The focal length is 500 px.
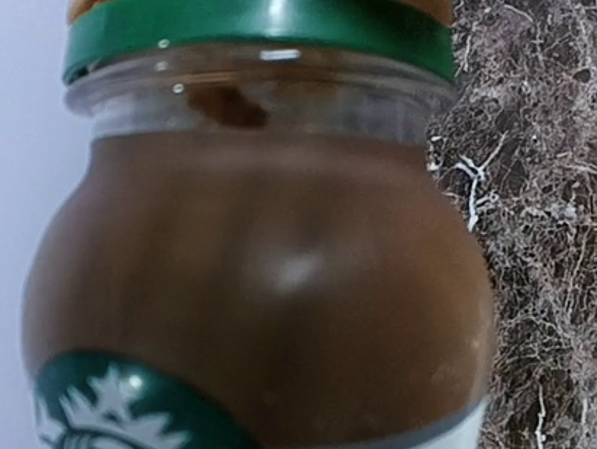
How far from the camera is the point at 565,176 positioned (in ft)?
1.218

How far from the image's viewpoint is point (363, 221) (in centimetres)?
5.0

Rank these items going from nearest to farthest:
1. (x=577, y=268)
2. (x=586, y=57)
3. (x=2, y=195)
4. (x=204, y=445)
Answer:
1. (x=204, y=445)
2. (x=577, y=268)
3. (x=586, y=57)
4. (x=2, y=195)

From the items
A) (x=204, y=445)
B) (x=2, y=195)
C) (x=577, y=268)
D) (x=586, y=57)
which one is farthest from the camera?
(x=2, y=195)

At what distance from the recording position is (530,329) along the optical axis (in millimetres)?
342

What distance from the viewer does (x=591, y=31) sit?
399 mm

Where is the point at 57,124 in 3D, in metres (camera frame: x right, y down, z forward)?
(-0.276, -0.122, 0.526)

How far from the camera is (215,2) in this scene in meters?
0.048

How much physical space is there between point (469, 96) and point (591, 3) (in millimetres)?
168

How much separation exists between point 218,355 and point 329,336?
0.011 meters

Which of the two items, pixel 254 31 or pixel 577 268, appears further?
pixel 577 268

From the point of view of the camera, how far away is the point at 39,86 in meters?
0.506

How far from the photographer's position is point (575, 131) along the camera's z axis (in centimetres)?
37.8

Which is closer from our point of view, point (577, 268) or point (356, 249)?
point (356, 249)

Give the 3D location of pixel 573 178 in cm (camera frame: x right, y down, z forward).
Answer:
(22.4, -4.2, 36.6)

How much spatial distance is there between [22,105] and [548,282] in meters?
0.549

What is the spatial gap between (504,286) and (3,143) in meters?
0.516

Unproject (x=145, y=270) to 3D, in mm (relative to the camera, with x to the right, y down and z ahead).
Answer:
(-15, 4, 46)

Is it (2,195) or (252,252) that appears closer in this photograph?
(252,252)

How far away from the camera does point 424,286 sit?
0.051 meters

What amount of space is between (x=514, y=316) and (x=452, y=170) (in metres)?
0.146

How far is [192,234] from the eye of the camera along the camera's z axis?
4.7 cm
